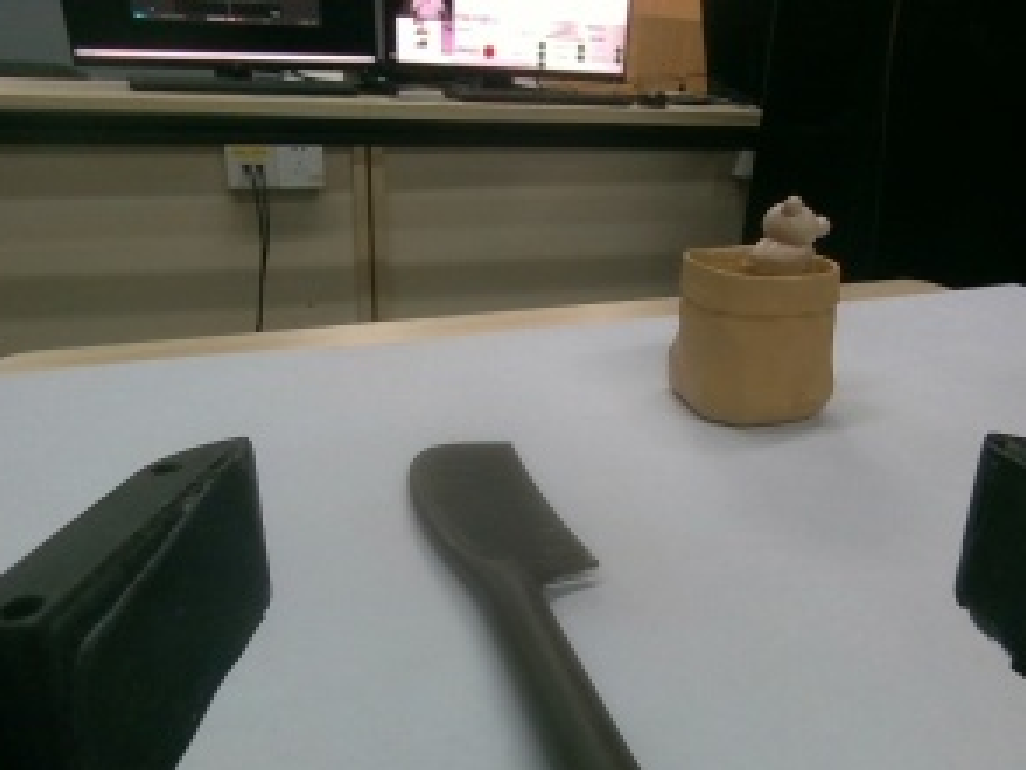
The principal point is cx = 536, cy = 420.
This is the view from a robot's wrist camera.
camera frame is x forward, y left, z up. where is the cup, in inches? (14.1, -4.1, 1.7)
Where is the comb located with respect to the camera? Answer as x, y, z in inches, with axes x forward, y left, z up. (9.8, 0.2, -2.0)
